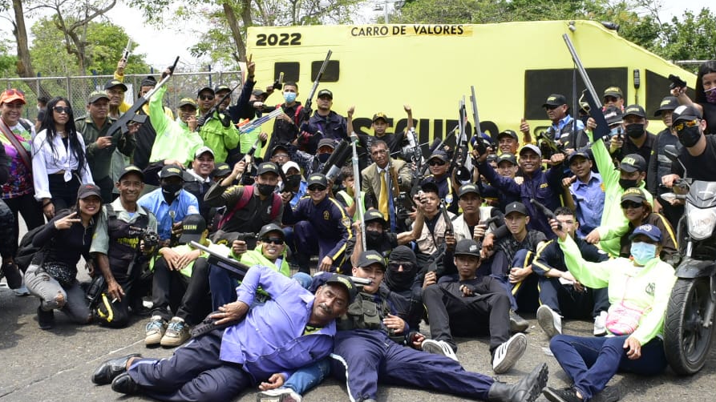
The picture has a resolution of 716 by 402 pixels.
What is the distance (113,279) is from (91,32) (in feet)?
121

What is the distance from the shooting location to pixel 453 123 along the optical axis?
35.5 ft

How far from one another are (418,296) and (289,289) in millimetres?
1412

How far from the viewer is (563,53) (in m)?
10.2

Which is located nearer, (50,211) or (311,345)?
(311,345)

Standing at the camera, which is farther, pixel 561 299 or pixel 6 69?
pixel 6 69

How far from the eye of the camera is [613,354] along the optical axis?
4902 mm

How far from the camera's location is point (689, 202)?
530 cm

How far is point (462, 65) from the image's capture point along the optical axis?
1077cm

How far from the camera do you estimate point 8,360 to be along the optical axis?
236 inches

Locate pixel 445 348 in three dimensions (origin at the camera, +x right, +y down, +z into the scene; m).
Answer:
(0.59, 1.00, 5.66)

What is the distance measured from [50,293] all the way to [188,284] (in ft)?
3.46

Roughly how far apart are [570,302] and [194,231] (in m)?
3.13

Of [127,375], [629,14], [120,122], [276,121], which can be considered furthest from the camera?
[629,14]

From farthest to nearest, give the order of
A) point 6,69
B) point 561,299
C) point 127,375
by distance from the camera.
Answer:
1. point 6,69
2. point 561,299
3. point 127,375

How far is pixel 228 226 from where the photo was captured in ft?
25.0

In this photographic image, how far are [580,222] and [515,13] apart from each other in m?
19.8

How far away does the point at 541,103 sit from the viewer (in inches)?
407

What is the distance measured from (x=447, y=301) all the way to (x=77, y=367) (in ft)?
8.67

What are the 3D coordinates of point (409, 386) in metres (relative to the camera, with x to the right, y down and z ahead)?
(0.32, 1.16, 5.25)

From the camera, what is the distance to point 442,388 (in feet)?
16.7

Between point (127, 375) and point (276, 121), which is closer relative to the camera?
point (127, 375)

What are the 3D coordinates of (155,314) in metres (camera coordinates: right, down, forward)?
(-1.56, 0.88, 6.61)
